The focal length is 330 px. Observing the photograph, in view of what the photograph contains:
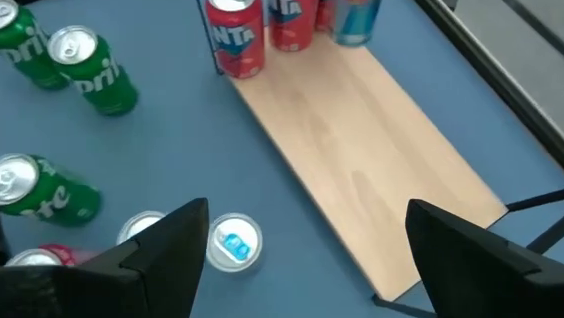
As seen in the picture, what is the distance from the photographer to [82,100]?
47.8 cm

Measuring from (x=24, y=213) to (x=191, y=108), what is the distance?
0.790ft

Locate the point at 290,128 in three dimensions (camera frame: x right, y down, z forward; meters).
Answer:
(0.011, -0.040, 0.427)

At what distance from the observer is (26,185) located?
1.018ft

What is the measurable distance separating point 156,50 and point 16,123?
0.742 feet

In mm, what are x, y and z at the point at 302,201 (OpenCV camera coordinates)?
(28, 57, 437)

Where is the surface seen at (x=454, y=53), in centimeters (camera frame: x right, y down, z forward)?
(28.6, -17.5, 53.1)

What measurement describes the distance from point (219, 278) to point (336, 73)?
31.6cm

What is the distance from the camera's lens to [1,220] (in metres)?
0.414

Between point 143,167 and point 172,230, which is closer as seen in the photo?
point 172,230

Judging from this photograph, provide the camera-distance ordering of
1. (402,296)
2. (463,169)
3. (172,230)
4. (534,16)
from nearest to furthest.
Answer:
(172,230) < (402,296) < (463,169) < (534,16)

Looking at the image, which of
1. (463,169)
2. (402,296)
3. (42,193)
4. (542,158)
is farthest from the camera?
(542,158)

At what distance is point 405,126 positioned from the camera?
43.2 centimetres

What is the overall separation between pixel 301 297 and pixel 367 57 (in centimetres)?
34.1

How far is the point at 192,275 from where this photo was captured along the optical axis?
0.294ft

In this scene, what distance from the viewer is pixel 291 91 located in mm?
447

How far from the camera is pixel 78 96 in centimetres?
48.1

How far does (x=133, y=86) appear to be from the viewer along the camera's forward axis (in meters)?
0.467

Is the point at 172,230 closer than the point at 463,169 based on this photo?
Yes

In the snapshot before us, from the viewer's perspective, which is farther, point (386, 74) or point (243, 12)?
point (386, 74)

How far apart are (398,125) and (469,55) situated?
0.215m

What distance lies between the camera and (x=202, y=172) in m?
0.448

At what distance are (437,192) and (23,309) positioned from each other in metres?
0.427
